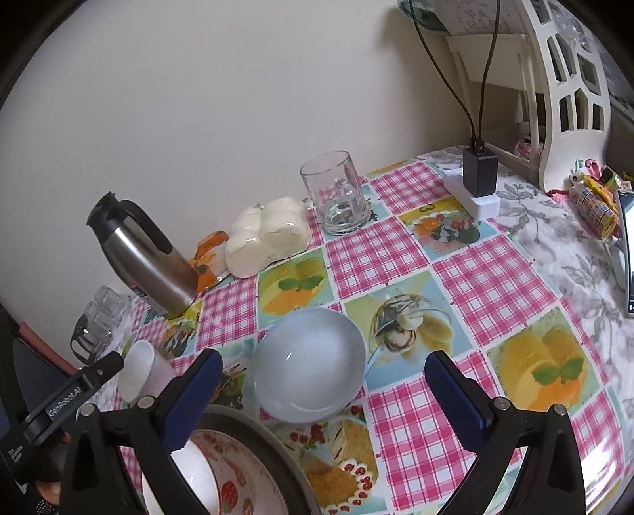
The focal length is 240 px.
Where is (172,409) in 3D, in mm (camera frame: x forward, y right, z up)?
(63, -51, -45)

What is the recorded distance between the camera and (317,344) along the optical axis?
250 millimetres

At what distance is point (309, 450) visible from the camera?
0.20m

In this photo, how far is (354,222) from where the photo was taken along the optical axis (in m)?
0.37

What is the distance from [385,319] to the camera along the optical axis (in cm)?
26.4

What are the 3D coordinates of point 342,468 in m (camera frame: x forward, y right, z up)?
(0.176, 0.019, -0.176)

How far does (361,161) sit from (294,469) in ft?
1.81

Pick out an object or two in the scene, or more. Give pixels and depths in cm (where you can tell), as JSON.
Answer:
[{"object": "table", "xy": [494, 285], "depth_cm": 23.0}, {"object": "metal tray", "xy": [277, 447], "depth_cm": 15.3}, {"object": "white square-rimmed bowl", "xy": [139, 368], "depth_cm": 32.0}, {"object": "glass mug", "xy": [337, 194]}, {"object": "pale blue bowl", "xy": [308, 365], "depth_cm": 24.5}, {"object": "strawberry-patterned plate", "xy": [238, 474], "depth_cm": 17.0}]

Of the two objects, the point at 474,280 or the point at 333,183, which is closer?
the point at 474,280

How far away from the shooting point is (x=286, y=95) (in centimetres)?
37.8

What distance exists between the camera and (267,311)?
33.8cm

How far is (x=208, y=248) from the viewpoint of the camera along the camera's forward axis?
0.47m

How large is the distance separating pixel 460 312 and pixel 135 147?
0.67 metres

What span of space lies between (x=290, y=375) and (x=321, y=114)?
47.3 centimetres

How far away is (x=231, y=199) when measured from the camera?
19.80 inches

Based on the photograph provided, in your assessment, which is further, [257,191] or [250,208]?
[257,191]

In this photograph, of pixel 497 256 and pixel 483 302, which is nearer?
pixel 483 302

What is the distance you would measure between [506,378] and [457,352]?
6.0 cm
